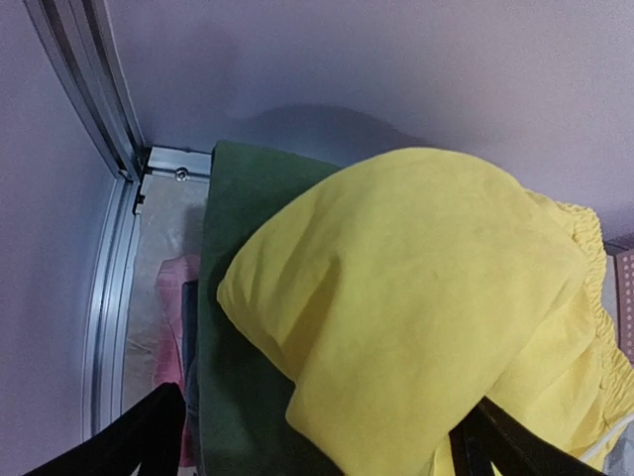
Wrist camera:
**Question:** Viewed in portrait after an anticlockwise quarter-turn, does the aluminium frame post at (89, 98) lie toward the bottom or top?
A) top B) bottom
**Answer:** B)

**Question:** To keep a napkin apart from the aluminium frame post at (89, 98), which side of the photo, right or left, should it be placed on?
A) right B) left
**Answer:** A)

